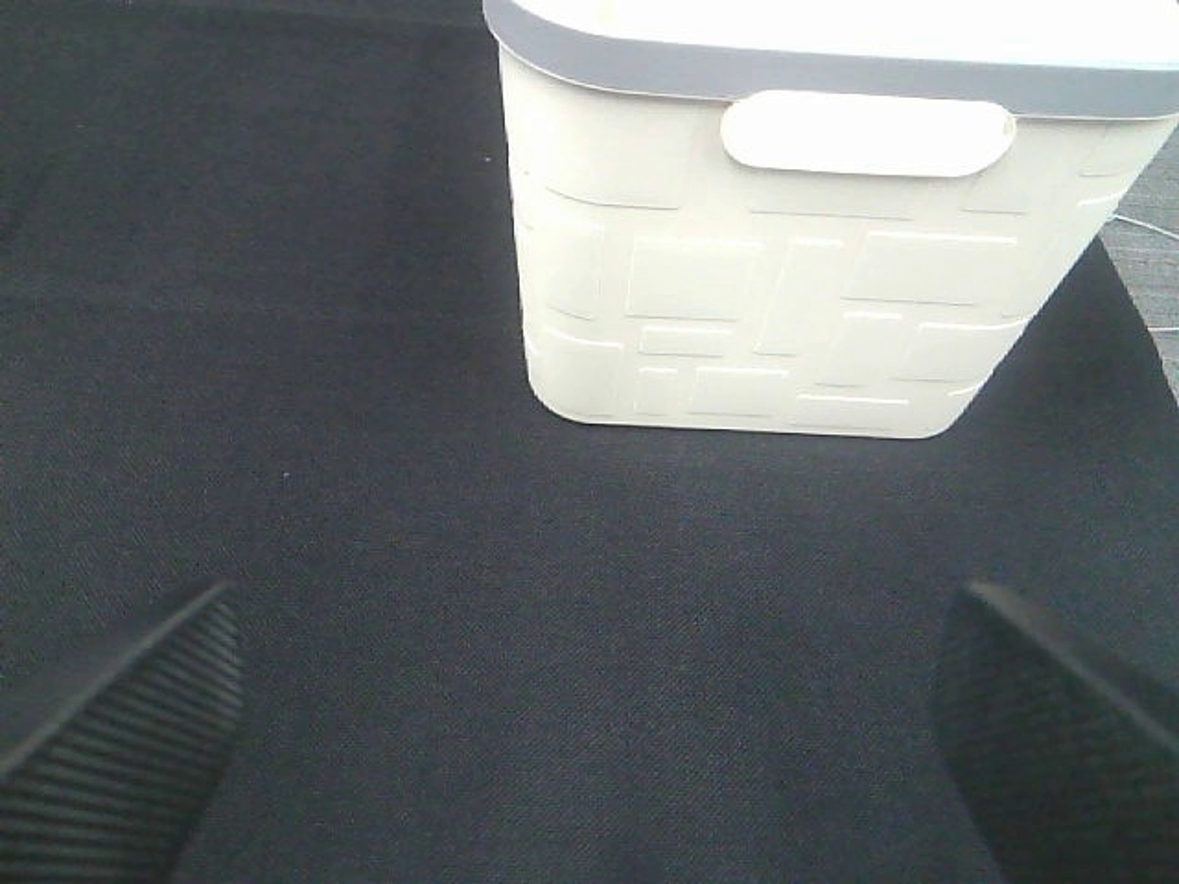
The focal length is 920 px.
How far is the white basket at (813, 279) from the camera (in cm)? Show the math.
Actual size ~ 20.5 cm
Edges: (514, 219), (1108, 219)
Size in the image = 1108 - 514 = 594 px
Depth = focal length * actual size / size in the image = 920 * 20.5 / 594 = 31.8 cm
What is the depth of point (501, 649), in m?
0.350
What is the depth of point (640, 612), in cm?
36.2
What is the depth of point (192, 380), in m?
0.421
